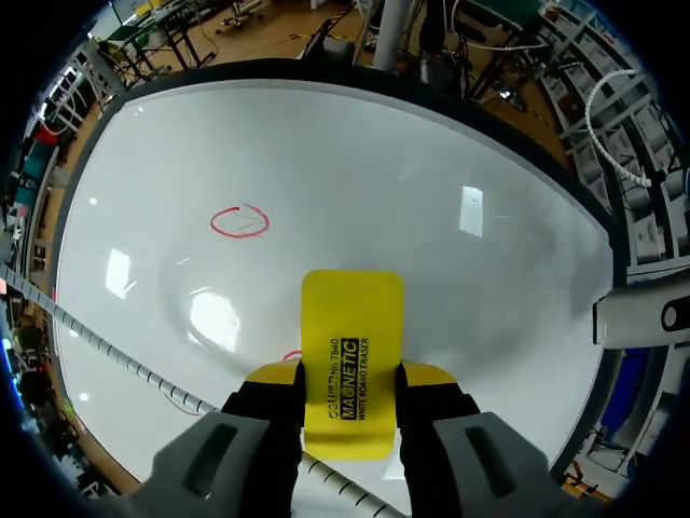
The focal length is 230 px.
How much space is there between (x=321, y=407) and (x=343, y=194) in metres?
0.133

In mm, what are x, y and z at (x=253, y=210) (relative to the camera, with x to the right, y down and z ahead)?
(-70, -39, 151)

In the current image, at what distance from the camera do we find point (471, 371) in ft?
0.481

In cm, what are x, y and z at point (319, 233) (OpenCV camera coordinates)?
(-2.1, -2.1, 15.2)

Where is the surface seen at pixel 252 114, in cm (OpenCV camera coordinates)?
(-9.0, -13.7, 16.1)

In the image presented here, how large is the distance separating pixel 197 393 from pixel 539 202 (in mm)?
366

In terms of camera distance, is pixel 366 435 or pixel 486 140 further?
pixel 486 140

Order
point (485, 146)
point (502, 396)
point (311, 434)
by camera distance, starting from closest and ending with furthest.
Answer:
point (311, 434), point (502, 396), point (485, 146)

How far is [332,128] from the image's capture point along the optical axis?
0.163 m

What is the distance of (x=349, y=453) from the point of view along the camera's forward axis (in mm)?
85

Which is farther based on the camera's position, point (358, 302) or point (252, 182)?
point (252, 182)

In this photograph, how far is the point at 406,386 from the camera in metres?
0.077

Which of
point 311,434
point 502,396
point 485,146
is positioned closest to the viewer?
point 311,434

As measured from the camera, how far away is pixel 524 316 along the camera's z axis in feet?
0.507

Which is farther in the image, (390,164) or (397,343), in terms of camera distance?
(390,164)

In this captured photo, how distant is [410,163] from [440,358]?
15.1 centimetres

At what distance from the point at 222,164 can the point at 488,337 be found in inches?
10.18

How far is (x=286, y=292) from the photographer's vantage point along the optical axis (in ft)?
0.479

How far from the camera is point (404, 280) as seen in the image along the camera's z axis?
15.2cm

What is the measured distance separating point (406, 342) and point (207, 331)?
145 millimetres

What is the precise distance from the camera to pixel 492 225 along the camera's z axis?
16.2cm

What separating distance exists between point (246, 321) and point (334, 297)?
8.3 cm

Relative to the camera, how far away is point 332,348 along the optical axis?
3.67 inches
